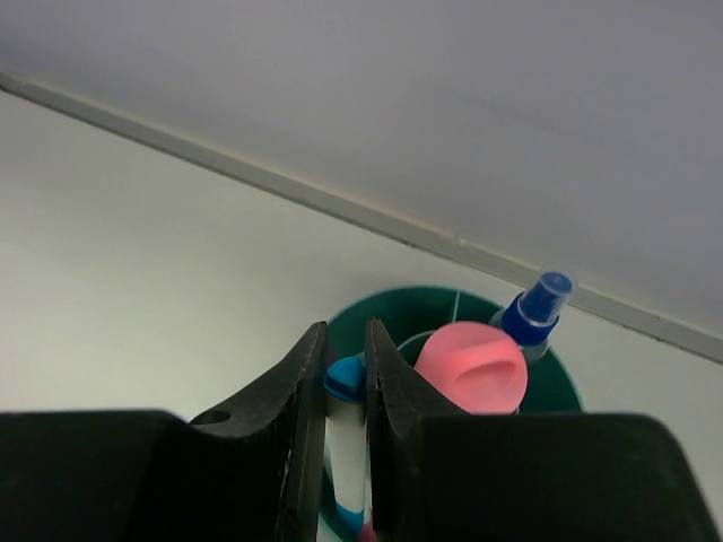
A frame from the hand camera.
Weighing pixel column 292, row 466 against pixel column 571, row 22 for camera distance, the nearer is pixel column 292, row 466.
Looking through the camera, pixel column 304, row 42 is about 33.8cm away.
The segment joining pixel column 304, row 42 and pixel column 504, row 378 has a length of 29.4cm.
